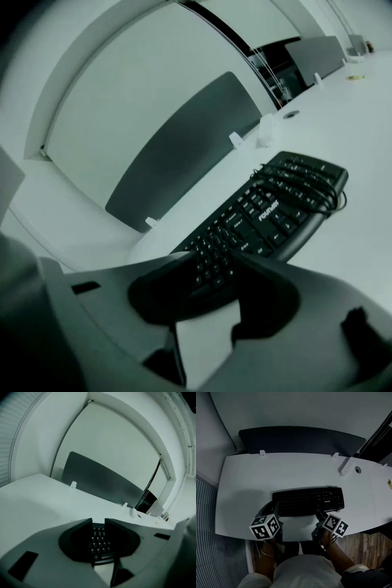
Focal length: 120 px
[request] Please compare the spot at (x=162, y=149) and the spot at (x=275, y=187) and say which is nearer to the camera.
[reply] spot at (x=275, y=187)
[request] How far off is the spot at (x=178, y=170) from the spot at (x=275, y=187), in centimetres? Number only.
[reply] 35.9
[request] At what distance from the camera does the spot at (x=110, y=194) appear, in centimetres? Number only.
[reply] 64.9
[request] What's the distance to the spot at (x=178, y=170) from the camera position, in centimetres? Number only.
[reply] 44.4
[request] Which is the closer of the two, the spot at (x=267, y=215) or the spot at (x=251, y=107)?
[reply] spot at (x=267, y=215)
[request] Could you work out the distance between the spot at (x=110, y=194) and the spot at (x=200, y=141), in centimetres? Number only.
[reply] 62.8
